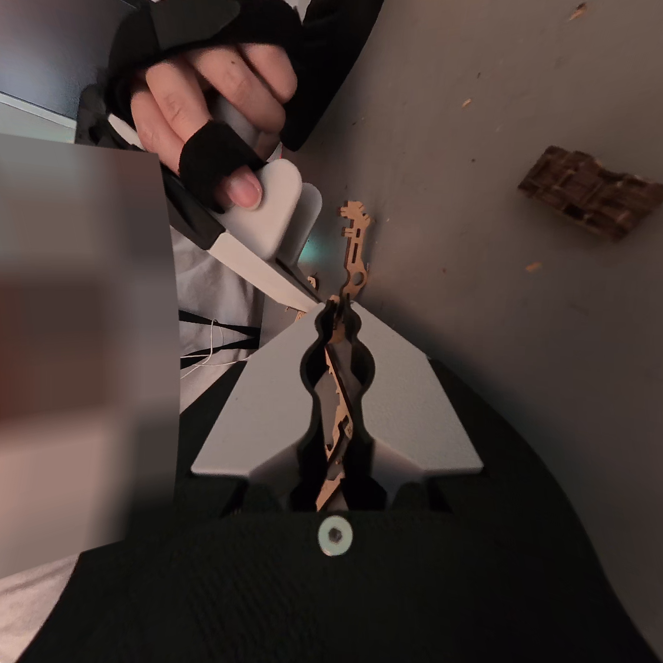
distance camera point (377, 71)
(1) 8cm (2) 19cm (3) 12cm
(2) 19cm
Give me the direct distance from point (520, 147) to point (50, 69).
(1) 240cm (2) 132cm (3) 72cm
(1) 240cm
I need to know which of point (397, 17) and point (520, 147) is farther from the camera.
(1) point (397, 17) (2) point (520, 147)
(1) point (397, 17)
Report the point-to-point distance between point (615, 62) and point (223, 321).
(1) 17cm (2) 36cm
(2) 36cm
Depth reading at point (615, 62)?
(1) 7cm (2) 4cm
(1) 7cm
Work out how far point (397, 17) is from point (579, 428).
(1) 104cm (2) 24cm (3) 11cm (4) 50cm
(2) 24cm
